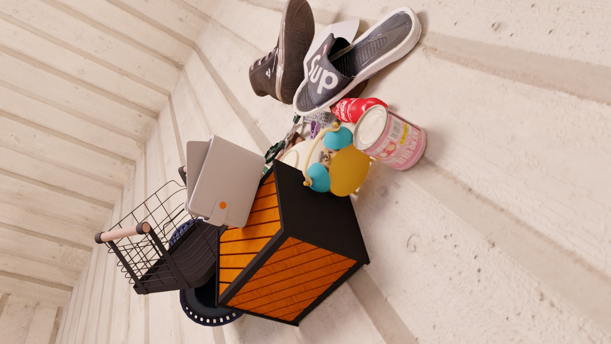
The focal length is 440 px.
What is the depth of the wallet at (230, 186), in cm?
61.4
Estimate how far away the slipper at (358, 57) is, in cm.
75.0
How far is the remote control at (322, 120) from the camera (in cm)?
85.1
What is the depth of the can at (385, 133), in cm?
59.0
